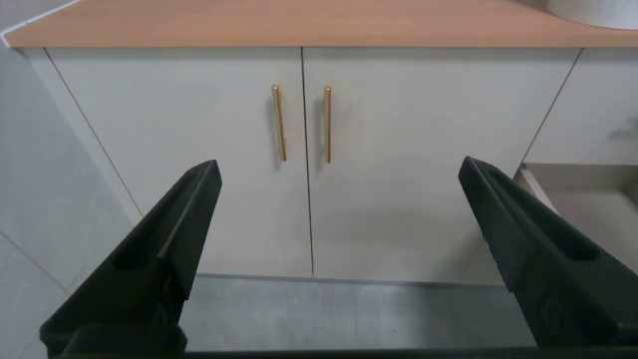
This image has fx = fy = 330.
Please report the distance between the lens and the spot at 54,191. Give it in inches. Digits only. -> 21.9
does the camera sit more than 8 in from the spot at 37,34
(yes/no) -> Yes
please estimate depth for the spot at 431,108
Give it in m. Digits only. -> 0.524
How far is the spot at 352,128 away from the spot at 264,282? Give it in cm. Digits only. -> 63.5
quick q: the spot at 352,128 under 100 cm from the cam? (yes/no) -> Yes
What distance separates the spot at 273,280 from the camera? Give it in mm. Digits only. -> 997
